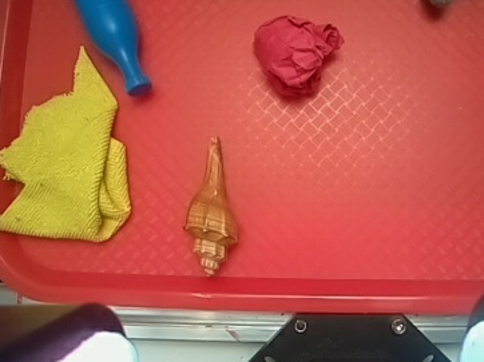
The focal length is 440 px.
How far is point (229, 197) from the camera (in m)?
0.30
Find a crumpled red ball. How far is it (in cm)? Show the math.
Position in the image: (297, 51)
Edge pixels: (255, 31), (322, 70)
Apparent span = sqrt((322 - 255)**2 + (70 - 31)**2) = 78 px
Actual span ~ 5.1 cm
Distance = focal length * actual span / apparent span = 440 * 5.1 / 78 = 28.8 cm
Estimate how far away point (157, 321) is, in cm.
29.4
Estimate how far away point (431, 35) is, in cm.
30.9
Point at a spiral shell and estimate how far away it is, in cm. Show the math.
Position in the image: (210, 210)
Edge pixels: (187, 211), (229, 203)
Apparent span = sqrt((229 - 187)**2 + (211 - 203)**2) = 43 px
Actual span ~ 2.7 cm
Distance = focal length * actual span / apparent span = 440 * 2.7 / 43 = 27.6 cm
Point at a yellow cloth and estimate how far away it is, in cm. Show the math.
Position in the image: (66, 166)
Edge pixels: (13, 139), (124, 147)
Apparent span = sqrt((124 - 13)**2 + (147 - 139)**2) = 111 px
Actual span ~ 8.0 cm
Distance = focal length * actual span / apparent span = 440 * 8.0 / 111 = 31.7 cm
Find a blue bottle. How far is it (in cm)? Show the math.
Position in the image: (103, 14)
Edge pixels: (85, 29), (130, 8)
Apparent span = sqrt((130 - 85)**2 + (29 - 8)**2) = 50 px
Actual span ~ 3.4 cm
Distance = focal length * actual span / apparent span = 440 * 3.4 / 50 = 29.9 cm
